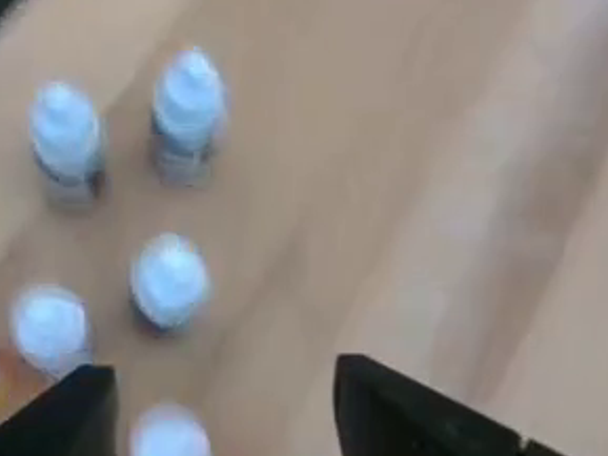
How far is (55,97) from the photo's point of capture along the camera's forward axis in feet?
0.492

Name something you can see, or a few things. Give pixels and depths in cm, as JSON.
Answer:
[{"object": "small white-capped dropper bottles", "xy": [171, 282], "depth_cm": 14.9}]

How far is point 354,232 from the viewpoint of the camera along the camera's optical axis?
0.205m

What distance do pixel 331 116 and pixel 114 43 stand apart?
70mm

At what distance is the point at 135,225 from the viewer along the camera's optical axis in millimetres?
190

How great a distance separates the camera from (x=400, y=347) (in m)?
0.197

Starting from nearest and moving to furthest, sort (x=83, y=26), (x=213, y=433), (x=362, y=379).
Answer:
(x=362, y=379) → (x=213, y=433) → (x=83, y=26)

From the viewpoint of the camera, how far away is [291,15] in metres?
0.222

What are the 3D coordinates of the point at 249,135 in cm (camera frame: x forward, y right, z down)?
(20.6, -1.7, -2.8)

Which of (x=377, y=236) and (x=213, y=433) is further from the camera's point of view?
(x=377, y=236)

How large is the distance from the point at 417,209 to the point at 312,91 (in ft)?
0.156

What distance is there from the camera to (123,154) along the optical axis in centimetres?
19.5

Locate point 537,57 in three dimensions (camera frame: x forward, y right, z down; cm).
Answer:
(23.7, 7.1, -5.4)

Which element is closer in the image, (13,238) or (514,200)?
(13,238)

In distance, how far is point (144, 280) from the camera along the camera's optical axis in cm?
15.2

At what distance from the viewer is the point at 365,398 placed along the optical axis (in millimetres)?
96

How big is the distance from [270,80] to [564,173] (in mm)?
93

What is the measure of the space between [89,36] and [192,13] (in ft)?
0.109
